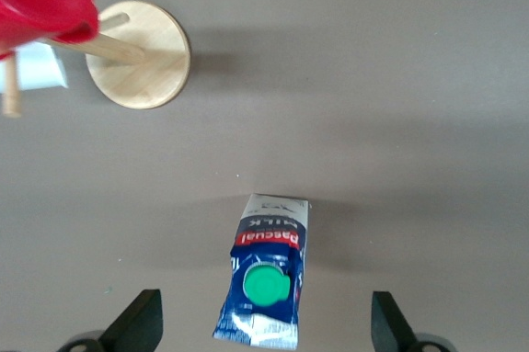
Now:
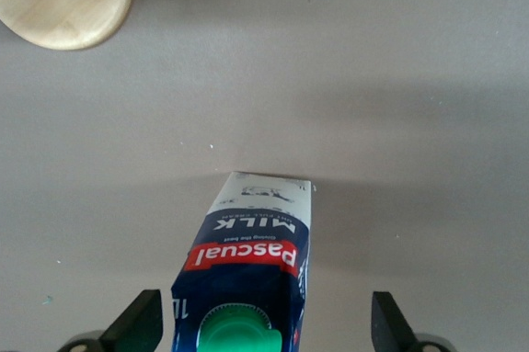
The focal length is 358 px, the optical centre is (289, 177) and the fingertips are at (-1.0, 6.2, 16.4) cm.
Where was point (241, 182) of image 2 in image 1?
[260, 200]
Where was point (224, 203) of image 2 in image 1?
[251, 212]
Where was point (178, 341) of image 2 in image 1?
[233, 282]
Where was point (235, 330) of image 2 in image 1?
[265, 276]
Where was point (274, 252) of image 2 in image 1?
[285, 236]
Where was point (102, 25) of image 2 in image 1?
[168, 93]
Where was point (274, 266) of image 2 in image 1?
[286, 243]
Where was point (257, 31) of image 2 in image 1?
[271, 98]
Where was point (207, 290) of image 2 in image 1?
[249, 255]
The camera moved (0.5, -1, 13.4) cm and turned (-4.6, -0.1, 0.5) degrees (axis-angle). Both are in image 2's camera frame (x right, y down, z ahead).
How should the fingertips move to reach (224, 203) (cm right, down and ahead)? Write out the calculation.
In image 1: (251, 212)
Lens distortion: small
With the camera's turn undone = (251, 212) rotated by (4.6, 0.1, -0.5) degrees = (252, 183)
Parallax in x = 252 - 224 = 28 px
Pixels from centre = 252 - 289 = -37 px
Depth = (focal length * move right - pixels from centre * move ahead) / parallax = (358 * 0.5 - (-37) * 13.4) / 28 = (179 - (-495.8)) / 28 = 674.8 / 28 = 24.1 cm
Right of the camera = (x - centre x) * depth / focal length = (224 - 289) * 24.1 / 358 = -4.4 cm
Down from the camera = (y - centre y) * depth / focal length = (203 - 177) * 24.1 / 358 = 1.8 cm
From the fingertips = (right, down, depth) - fingertips = (-4.4, 1.8, 24.1) - (-1.0, 6.2, 16.4) = (-3.4, -4.4, 7.7) cm
Between the fingers? no
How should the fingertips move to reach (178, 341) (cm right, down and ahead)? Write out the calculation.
In image 1: (233, 282)
Lens distortion: small
With the camera's turn undone = (233, 282) rotated by (4.6, 0.1, -0.5) degrees = (236, 252)
Parallax in y = 252 - 341 = -89 px
Pixels from centre = 252 - 177 = 75 px
Depth = (focal length * move down - pixels from centre * move ahead) / parallax = (358 * (-1) - 75 * 13.4) / (-89) = (-358 - 1005) / (-89) = -1363 / (-89) = 15.3 cm
Right of the camera = (x - centre x) * depth / focal length = (178 - 289) * 15.3 / 358 = -4.7 cm
Down from the camera = (y - centre y) * depth / focal length = (341 - 177) * 15.3 / 358 = 7.0 cm
From the fingertips = (right, down, depth) - fingertips = (-4.7, 7.0, 15.3) - (-1.0, 6.2, 16.4) = (-3.7, 0.8, -1.1) cm
Between the fingers? maybe
